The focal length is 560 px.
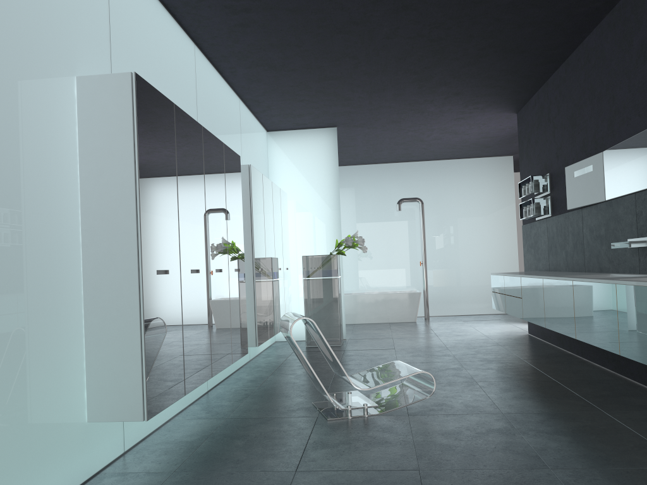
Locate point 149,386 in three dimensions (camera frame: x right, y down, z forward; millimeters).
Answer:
(-1107, 836, 3561)

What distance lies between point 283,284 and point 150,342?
203 inches

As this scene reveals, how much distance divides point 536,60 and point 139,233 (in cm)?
574

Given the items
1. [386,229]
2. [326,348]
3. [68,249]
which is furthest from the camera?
[386,229]

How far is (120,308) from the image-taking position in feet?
11.6

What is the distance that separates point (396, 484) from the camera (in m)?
3.24

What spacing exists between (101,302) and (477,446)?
8.82 feet

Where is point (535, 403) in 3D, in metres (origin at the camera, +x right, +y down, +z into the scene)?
(1.86, 1.31, 4.92)

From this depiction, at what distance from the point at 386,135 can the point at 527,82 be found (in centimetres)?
331

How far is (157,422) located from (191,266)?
136cm

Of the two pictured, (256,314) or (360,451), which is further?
(256,314)

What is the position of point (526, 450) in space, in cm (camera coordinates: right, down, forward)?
(135, 130, 372)

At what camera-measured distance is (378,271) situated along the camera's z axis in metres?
13.6

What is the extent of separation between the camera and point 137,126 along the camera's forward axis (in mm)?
3563

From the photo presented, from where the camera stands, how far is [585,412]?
4585mm

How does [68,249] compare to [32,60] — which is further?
[68,249]

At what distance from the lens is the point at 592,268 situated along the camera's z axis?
21.4 feet

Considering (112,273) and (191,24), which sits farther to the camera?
(191,24)

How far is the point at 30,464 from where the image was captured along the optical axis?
2963mm

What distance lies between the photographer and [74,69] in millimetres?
3590

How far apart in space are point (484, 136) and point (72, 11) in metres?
9.08

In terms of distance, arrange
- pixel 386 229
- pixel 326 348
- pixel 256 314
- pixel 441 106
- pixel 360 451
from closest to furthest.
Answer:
pixel 360 451 < pixel 326 348 < pixel 256 314 < pixel 441 106 < pixel 386 229

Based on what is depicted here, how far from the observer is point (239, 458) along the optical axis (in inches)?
150
